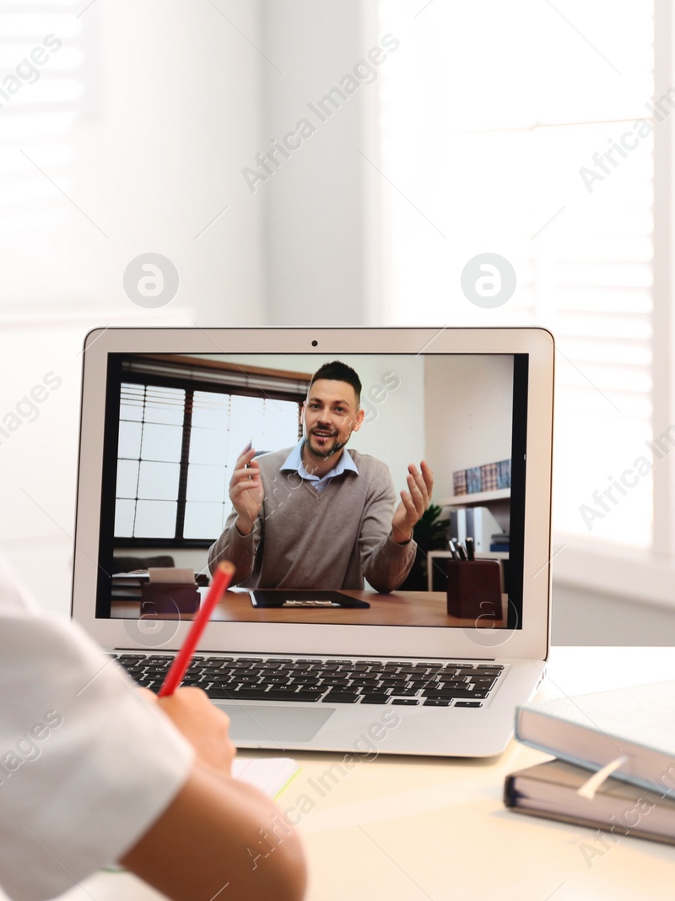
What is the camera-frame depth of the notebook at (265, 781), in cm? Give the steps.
Edges: (231, 771), (299, 770)
Real size parallel to the image plane ≈ 5.0 cm
Apparent size = √((299 - 231)² + (771 - 770)²) = 68 px
Focal length ≈ 1180 px
Depth = focal length × real size / apparent size = 1180 × 5.0 / 68 = 86.8 cm
